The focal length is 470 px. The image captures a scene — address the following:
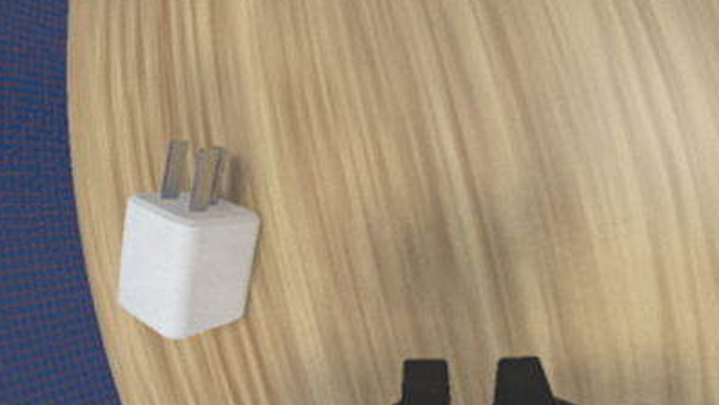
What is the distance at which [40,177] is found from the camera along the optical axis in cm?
44.5

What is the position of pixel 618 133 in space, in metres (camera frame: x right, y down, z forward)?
(0.061, -0.017, 0.098)

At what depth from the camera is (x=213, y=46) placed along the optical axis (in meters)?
0.151

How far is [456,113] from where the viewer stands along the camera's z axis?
0.115 metres

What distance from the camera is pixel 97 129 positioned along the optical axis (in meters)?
0.183

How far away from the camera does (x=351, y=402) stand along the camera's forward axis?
13.1 cm

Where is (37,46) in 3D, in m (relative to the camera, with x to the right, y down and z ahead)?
(-0.401, -0.186, 0.458)

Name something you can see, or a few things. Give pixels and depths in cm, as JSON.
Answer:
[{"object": "charger", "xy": [187, 249], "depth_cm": 11.4}]

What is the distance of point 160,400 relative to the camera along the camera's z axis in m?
0.170

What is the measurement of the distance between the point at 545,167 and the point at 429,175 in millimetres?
30

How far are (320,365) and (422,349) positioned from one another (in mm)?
33

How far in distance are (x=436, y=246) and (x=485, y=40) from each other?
0.179 feet

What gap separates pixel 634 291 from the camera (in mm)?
97

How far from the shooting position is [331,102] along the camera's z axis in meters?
0.131

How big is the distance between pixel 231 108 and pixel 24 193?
428mm
